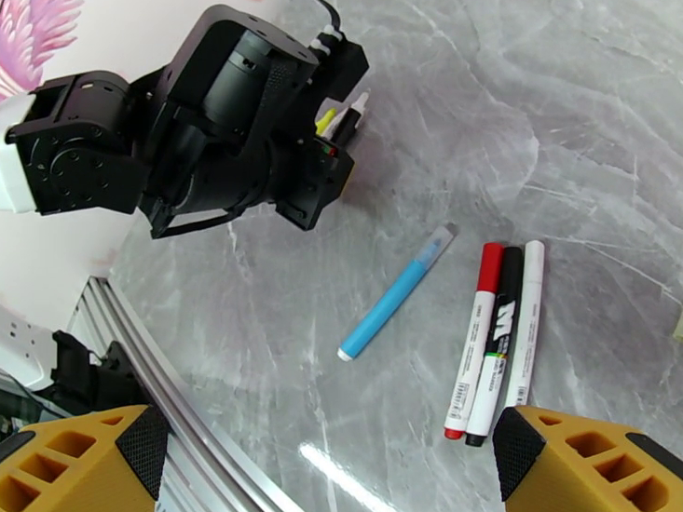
In the gripper's forward direction, the gap from the tips to the white cap at (533, 249) measures 16.9 cm.
To bring the tool in line with the blue pen, nudge it right.
The remaining forward travel before the fingers are even with the blue pen is 20.3 cm.
Horizontally, the white cap at (533, 249) is offset from the gripper to the right.
